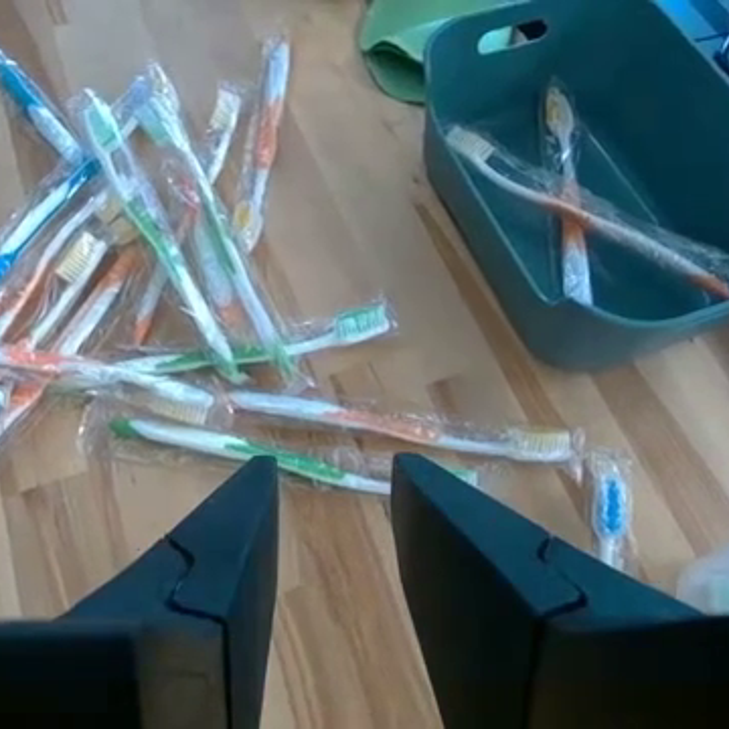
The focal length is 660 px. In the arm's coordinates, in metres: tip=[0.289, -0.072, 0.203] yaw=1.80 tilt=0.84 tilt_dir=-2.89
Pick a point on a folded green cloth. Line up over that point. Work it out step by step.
Folded green cloth: pixel (401, 31)
Where the gripper would land: (316, 622)
Offset right in the picture ≈ 0.065 m
Offset up in the picture ≈ 0.369 m
Picture right, in the arm's axes = (cos(yaw), sin(yaw)) = (cos(1.80), sin(1.80)) = (-0.227, 0.974)
Picture up, in the arm's axes = (-sin(yaw), cos(yaw)) = (-0.974, -0.227)
Move = offset right × picture right + offset up × picture up = 0.065 × (-0.227, 0.974) + 0.369 × (-0.974, -0.227) = (-0.374, -0.020) m
Target = tip + move = (0.289, -0.072) + (-0.374, -0.020) = (-0.085, -0.092) m
Length of the move = √((-0.374)² + (-0.020)²) = 0.375 m
Lined up before the move (within 0.02 m)? 0.375 ≥ 0.02, so no
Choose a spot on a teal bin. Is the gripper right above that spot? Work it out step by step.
Teal bin: pixel (574, 322)
Where the gripper would land: (316, 622)
Offset right in the picture ≈ 0.120 m
Offset up in the picture ≈ 0.122 m
Picture right, in the arm's axes = (cos(yaw), sin(yaw)) = (cos(1.80), sin(1.80)) = (-0.227, 0.974)
Picture up, in the arm's axes = (-sin(yaw), cos(yaw)) = (-0.974, -0.227)
Move = offset right × picture right + offset up × picture up = 0.120 × (-0.227, 0.974) + 0.122 × (-0.974, -0.227) = (-0.146, 0.089) m
Target = tip + move = (0.289, -0.072) + (-0.146, 0.089) = (0.143, 0.017) m
Length of the move = √((-0.146)² + 0.089²) = 0.171 m
Lined up (within 0.02 m)? 0.171 ≥ 0.02, so no
